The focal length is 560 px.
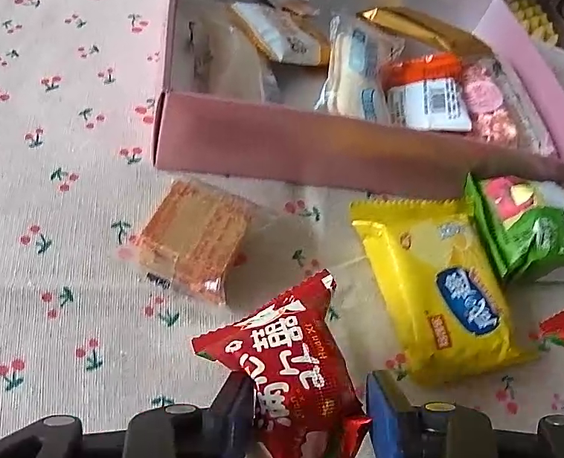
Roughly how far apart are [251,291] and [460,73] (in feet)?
0.63

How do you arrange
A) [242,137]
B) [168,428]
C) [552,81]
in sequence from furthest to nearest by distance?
[552,81]
[242,137]
[168,428]

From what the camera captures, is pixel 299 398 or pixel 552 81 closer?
pixel 299 398

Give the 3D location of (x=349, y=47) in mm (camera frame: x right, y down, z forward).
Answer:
(38, -105, 306)

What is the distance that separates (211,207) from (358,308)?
0.07m

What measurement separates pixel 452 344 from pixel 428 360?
0.01 meters

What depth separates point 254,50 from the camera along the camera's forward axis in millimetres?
285

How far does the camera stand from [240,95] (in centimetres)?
26.2

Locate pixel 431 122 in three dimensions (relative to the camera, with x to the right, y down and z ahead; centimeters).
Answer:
(8.1, -5.8, 28.9)

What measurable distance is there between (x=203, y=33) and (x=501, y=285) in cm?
20.7

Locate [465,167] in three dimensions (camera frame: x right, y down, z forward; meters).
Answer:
(0.091, -0.031, 0.265)

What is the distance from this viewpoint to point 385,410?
114 millimetres

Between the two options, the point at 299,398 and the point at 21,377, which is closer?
the point at 299,398

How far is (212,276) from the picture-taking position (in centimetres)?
20.2

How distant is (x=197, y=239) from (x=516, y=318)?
16.1cm

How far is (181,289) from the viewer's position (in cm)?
21.5

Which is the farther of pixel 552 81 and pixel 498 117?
pixel 552 81

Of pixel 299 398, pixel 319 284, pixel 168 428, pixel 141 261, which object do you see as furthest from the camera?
pixel 141 261

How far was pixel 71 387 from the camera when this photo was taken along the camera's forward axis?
7.12 inches

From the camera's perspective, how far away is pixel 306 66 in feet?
1.03

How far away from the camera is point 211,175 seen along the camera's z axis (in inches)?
10.05

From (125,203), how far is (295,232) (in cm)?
7.7

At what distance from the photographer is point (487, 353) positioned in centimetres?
21.5
